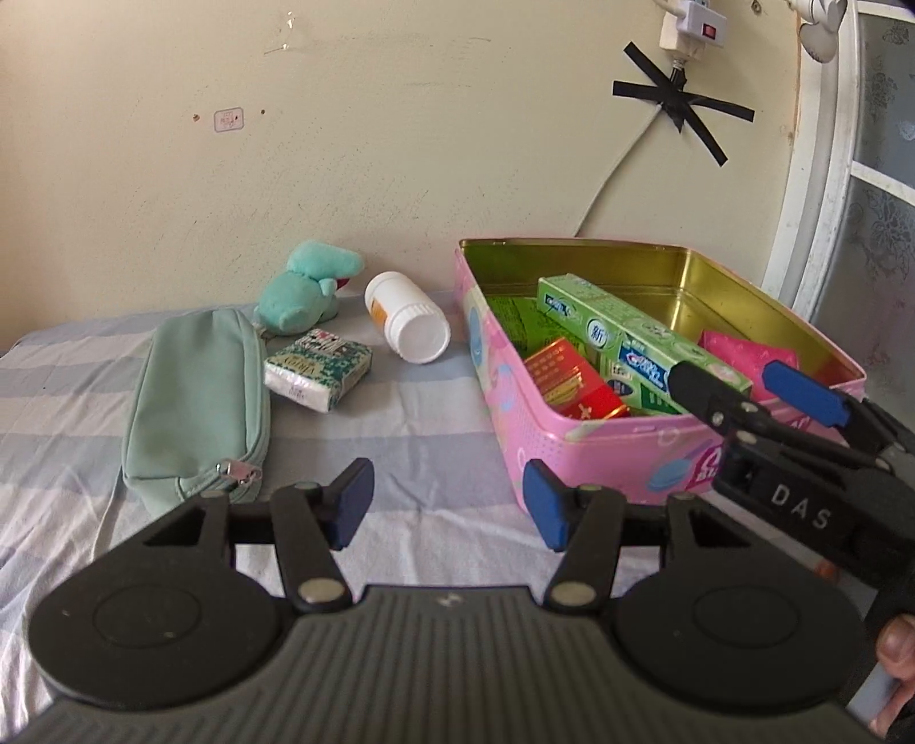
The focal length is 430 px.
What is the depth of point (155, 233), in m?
0.40
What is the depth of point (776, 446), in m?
0.10
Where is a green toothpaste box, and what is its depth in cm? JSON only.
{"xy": [636, 347], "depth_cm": 27.7}
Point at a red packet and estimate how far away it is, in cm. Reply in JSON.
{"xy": [570, 386], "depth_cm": 25.6}
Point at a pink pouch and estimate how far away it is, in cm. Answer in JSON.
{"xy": [748, 357], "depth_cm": 27.8}
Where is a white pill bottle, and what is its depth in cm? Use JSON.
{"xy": [414, 327], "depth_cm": 32.8}
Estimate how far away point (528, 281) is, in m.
0.47
